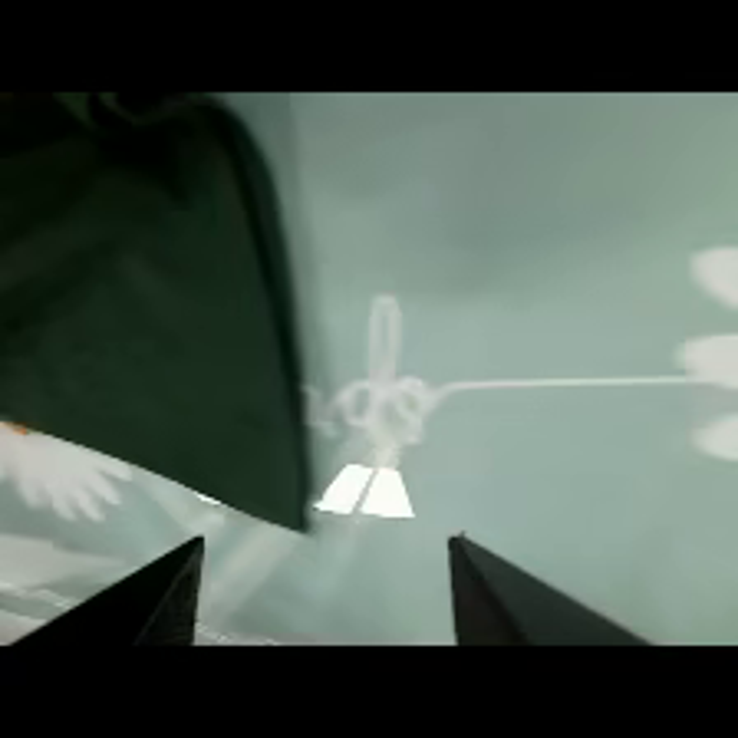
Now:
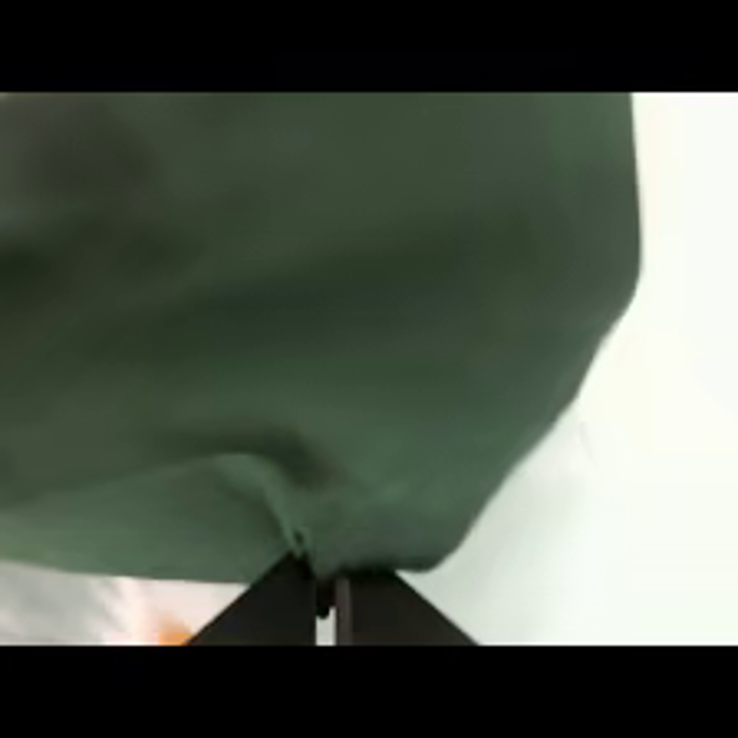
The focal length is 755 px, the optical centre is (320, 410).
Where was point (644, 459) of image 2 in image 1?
out of view
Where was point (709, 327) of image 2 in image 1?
out of view
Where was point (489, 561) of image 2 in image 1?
[346, 224]
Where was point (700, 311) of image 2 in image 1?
out of view
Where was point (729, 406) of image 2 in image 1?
out of view
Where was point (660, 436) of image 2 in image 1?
out of view
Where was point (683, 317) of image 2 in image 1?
out of view
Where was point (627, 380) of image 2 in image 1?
out of view
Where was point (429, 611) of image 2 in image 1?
on the gripper
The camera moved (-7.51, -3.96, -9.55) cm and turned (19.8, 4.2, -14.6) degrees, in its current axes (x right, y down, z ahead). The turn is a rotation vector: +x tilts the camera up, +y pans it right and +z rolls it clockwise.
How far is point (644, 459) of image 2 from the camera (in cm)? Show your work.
Same point in image 1: out of view, so can't triangulate
Depth ≈ 27.8 cm
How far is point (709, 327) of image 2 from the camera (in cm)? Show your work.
Same point in image 1: out of view, so can't triangulate
Depth ≈ 25.6 cm
